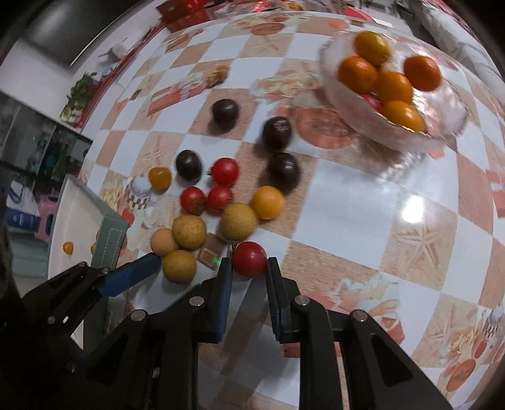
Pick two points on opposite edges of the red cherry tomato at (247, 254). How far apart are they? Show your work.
Actual size ≈ 2.3 cm
Endpoints: (245, 241), (252, 277)
Apparent size = sqrt((252 - 245)^2 + (277 - 241)^2) = 37 px
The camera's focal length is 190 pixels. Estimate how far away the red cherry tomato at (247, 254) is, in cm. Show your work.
Distance = focal length * actual size / apparent size = 190 * 2.3 / 37 = 11.8 cm
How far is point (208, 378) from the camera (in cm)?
12.4
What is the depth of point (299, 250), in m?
0.127
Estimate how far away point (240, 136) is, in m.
0.160
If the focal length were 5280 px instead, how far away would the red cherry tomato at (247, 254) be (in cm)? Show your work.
Distance = focal length * actual size / apparent size = 5280 * 2.3 / 37 = 328.2 cm
